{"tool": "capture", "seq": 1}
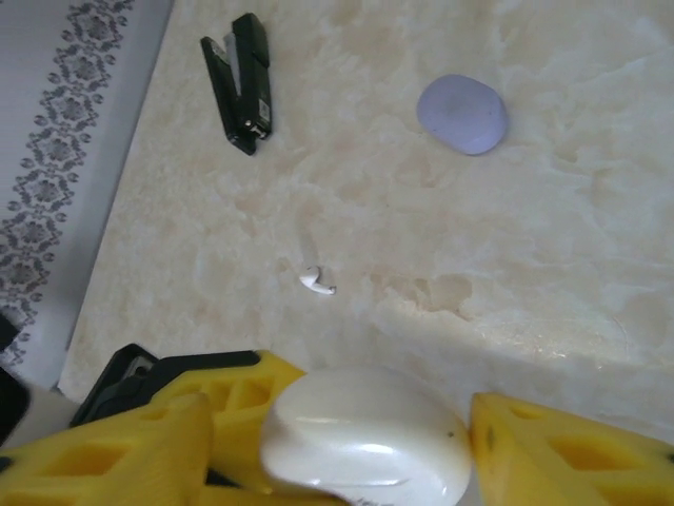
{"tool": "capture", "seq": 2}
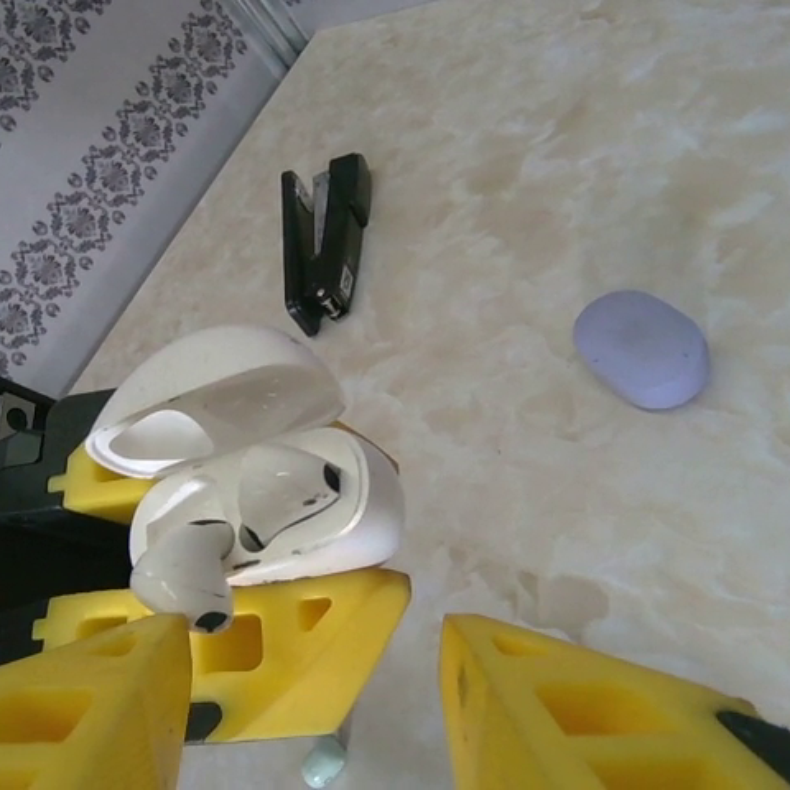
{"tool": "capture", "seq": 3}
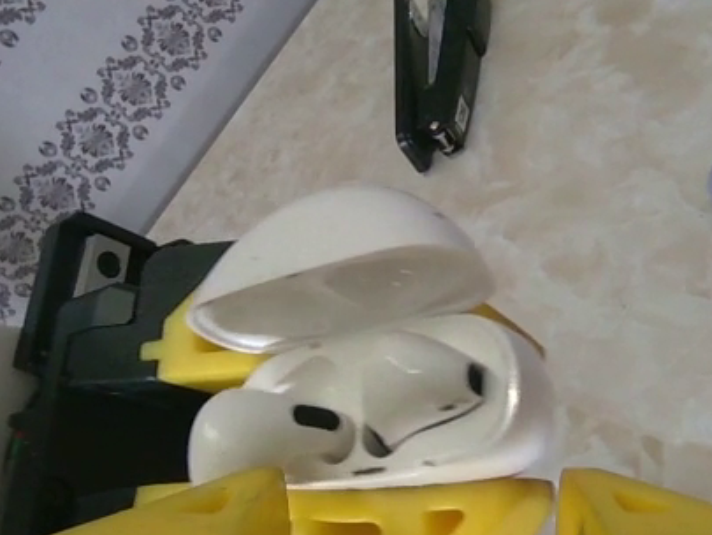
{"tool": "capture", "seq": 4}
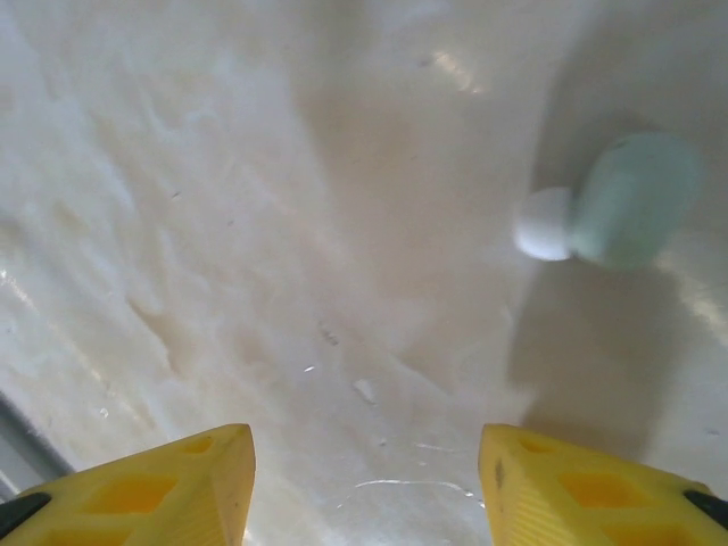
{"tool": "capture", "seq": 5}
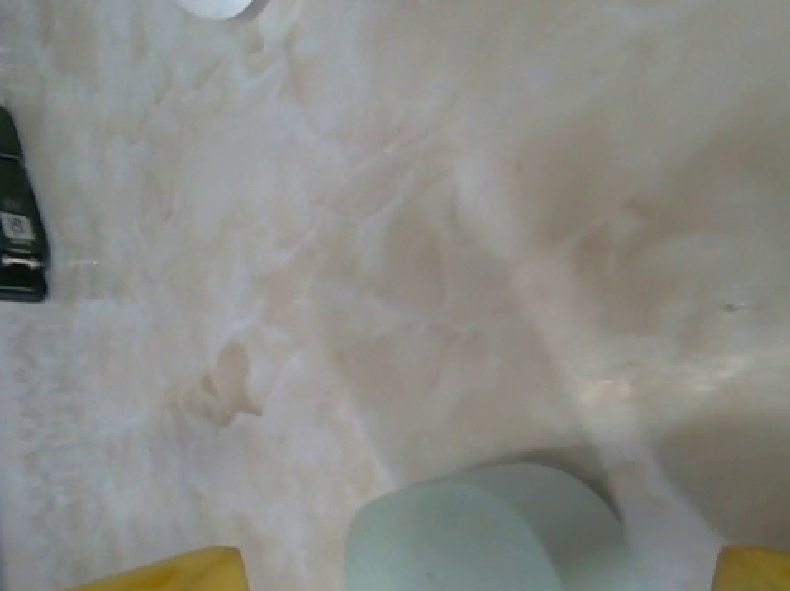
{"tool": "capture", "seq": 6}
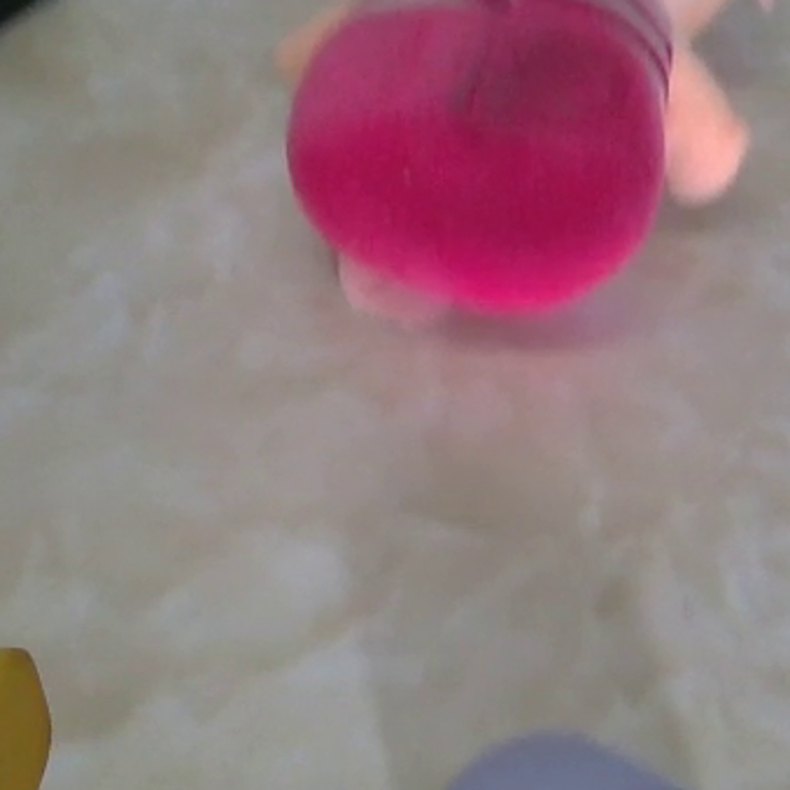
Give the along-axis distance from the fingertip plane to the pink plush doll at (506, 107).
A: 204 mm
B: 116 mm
B
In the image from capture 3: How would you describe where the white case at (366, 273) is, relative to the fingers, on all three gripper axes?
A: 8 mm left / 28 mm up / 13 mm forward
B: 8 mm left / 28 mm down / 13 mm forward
A
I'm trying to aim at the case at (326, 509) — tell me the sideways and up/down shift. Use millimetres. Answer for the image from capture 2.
2 mm right / 15 mm up
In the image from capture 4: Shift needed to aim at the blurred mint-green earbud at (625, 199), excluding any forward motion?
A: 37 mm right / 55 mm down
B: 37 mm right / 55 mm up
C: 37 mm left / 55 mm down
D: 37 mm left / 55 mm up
B
